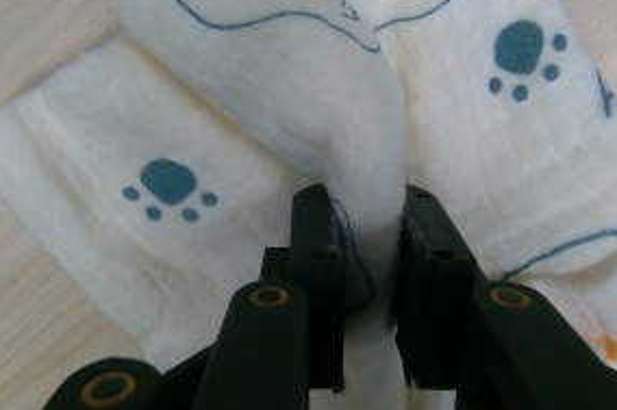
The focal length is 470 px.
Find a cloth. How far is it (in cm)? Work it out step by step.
Pixel: (361, 61)
Edge pixels: (140, 339), (572, 29)
Span in the image = sqrt((572 - 140)^2 + (339 - 29)^2) = 532 px
Real span ≈ 10.7 cm
Depth = focal length * real span / span in the image = 470 * 10.7 / 532 = 9.5 cm
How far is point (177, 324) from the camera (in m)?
0.096
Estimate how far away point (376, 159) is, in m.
0.088
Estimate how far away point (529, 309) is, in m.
0.070
